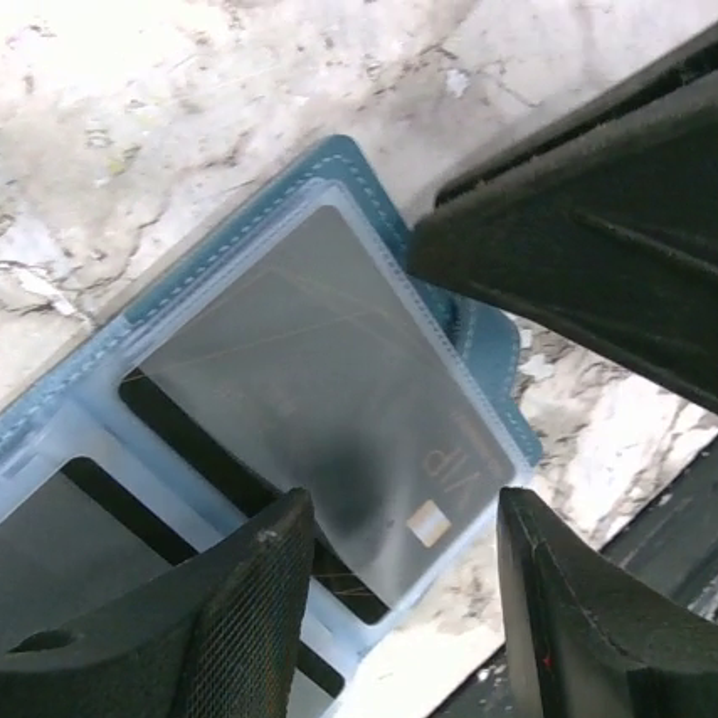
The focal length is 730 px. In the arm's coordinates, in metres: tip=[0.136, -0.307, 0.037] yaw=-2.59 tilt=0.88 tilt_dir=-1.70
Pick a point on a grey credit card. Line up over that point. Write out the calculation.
Grey credit card: pixel (306, 369)
Going straight down, the gripper lands at: (358, 480)
Error right in the image ≈ -0.013 m
Error up in the image ≈ 0.027 m
Image right, in the arm's axes = (cos(yaw), sin(yaw)) = (cos(-2.59), sin(-2.59)) = (-0.852, -0.524)
Image up, in the arm's axes = (-sin(yaw), cos(yaw)) = (0.524, -0.852)
Move = error right * image right + error up * image up = -0.013 * (-0.852, -0.524) + 0.027 * (0.524, -0.852) = (0.025, -0.016) m
Target = tip + move = (0.136, -0.307) + (0.025, -0.016) = (0.161, -0.323) m
Distance to move = sqrt(0.025^2 + (-0.016)^2) = 0.030 m
Lined up already (within 0.02 m)? 0.030 >= 0.02, so no
